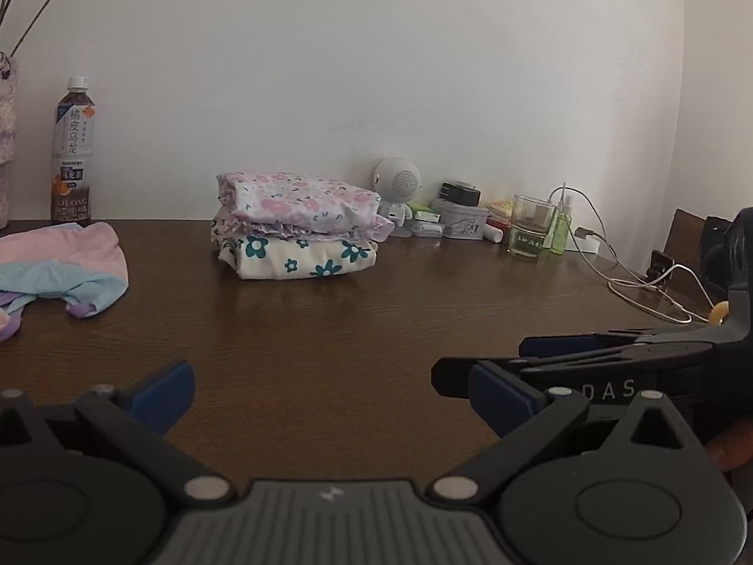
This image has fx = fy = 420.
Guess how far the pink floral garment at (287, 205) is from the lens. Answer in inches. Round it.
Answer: 17
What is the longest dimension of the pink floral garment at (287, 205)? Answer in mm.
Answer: 180
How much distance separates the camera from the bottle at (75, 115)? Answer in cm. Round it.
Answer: 47
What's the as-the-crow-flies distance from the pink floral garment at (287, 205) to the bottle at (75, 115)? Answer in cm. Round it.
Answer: 33
